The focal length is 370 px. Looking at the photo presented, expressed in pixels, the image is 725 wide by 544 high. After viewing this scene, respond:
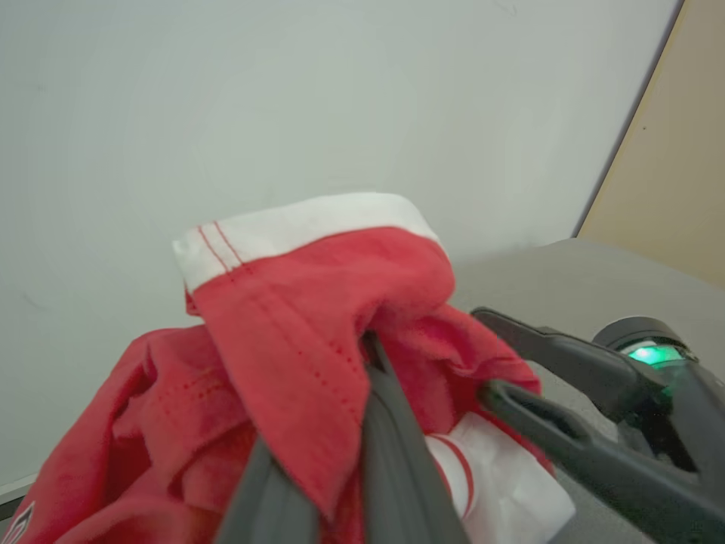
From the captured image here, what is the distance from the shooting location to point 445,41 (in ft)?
2.25

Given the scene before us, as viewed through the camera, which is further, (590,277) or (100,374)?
(590,277)

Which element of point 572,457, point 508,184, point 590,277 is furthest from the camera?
point 508,184

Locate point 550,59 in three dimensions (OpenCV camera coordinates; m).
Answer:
(0.448, -0.507, 0.923)

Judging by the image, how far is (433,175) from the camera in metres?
0.83

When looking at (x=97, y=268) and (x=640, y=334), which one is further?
(x=97, y=268)

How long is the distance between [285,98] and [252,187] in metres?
0.14

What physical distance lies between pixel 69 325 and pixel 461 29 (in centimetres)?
80.2

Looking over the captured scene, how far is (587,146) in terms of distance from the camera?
1.31 m

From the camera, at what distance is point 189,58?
42.3 cm

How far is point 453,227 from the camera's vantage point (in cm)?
97.2

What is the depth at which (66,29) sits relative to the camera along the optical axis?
336 millimetres

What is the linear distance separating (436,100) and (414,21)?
153 mm

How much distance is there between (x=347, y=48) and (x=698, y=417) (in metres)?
0.59

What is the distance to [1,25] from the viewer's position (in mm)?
301

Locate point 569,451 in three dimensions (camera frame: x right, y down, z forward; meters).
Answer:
(0.059, 0.052, 0.107)

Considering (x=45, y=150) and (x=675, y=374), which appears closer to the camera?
(x=675, y=374)

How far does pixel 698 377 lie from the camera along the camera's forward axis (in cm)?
14.4

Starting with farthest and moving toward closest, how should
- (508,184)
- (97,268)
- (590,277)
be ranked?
(508,184), (590,277), (97,268)

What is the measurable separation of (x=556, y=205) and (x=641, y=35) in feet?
1.85

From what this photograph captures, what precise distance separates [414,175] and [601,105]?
33.57 inches

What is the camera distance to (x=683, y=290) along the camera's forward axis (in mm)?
946

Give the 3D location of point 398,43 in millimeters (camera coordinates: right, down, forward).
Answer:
(58, -375, 620)
